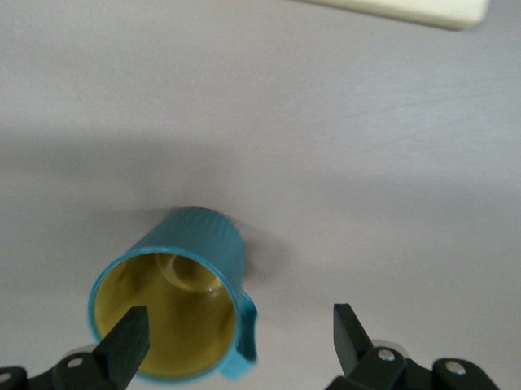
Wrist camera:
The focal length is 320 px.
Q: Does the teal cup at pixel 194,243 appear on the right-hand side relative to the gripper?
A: no
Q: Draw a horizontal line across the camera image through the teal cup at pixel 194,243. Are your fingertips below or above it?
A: below
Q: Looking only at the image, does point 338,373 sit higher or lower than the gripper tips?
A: lower
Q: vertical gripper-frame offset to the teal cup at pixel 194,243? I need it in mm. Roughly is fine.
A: up 30 millimeters
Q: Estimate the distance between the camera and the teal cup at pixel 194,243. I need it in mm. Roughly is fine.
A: 183 millimeters
